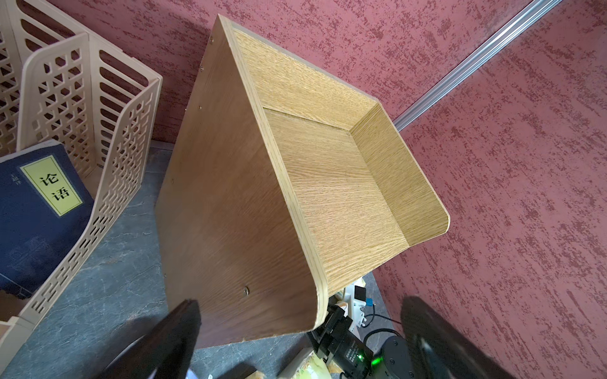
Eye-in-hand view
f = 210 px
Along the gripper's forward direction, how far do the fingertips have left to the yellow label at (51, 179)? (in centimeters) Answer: 19.1 centimeters
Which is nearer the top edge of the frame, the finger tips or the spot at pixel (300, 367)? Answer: The finger tips
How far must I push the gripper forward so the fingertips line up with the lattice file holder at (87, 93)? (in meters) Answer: 0.261 meters
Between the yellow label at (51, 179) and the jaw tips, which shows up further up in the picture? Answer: The yellow label at (51, 179)
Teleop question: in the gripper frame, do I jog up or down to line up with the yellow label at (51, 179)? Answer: Down
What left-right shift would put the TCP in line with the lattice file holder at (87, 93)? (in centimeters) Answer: Left by 30.1 centimeters
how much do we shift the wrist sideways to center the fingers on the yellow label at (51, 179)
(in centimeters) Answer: Left by 32.7 centimeters
